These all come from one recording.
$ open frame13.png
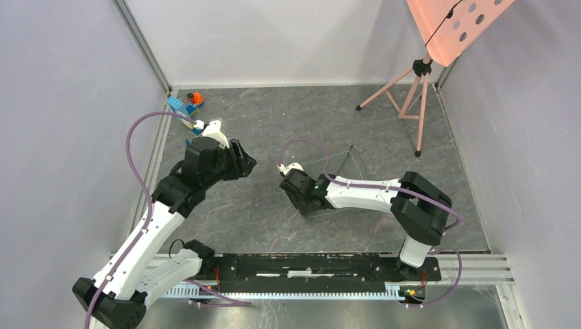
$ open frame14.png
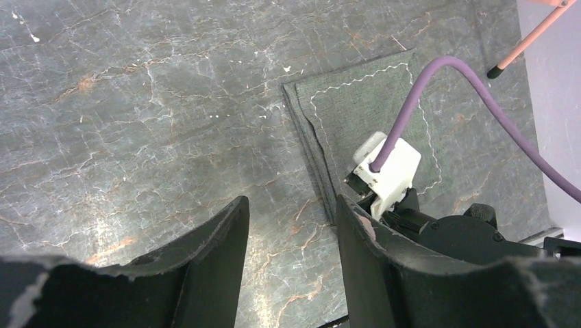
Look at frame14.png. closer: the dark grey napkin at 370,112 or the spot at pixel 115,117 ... spot at pixel 115,117
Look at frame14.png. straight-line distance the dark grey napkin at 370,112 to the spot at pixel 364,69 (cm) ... 7
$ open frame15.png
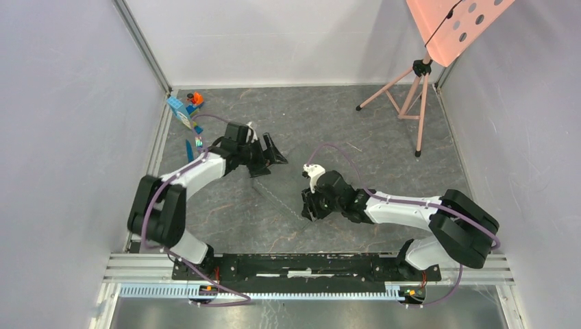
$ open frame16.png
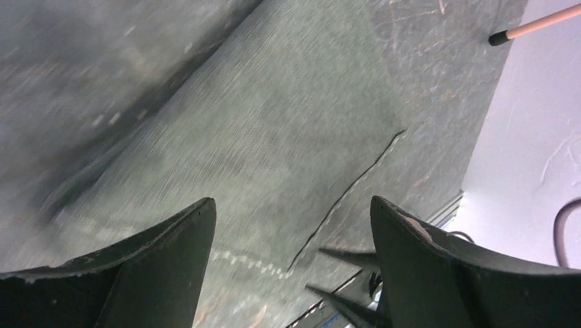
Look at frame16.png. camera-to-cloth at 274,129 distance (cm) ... 23
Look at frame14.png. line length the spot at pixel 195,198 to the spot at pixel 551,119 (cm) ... 77
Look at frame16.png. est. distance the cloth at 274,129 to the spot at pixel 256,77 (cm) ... 5
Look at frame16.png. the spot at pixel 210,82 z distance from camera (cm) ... 18
